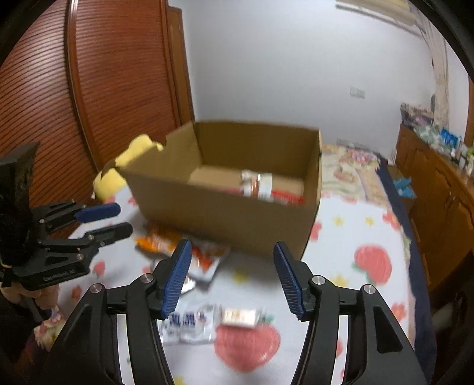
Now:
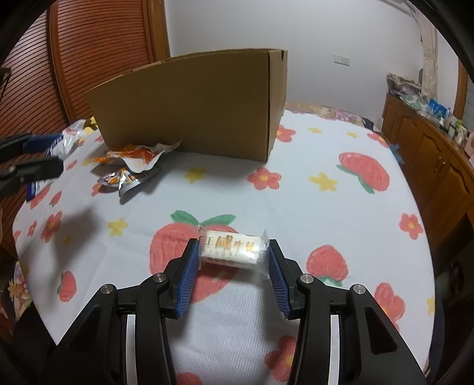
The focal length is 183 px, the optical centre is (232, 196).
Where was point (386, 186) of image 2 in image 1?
[387, 278]
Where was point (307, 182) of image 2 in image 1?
hidden
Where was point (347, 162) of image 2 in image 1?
[360, 260]
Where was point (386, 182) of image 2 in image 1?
[388, 274]
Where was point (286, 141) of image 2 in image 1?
[315, 239]
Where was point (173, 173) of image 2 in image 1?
[222, 273]
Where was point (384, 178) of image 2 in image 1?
[387, 270]
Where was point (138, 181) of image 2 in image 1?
[195, 281]
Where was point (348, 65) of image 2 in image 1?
[364, 97]
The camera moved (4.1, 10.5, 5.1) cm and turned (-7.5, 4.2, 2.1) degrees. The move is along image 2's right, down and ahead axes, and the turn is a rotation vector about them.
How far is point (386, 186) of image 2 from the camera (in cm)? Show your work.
Same point in image 1: (387, 278)
Lens distortion: too large to triangulate
Depth by eye ≈ 16.4 cm
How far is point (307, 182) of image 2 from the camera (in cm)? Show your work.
Same point in image 1: hidden, so can't triangulate
Depth by eye ≈ 17.9 cm
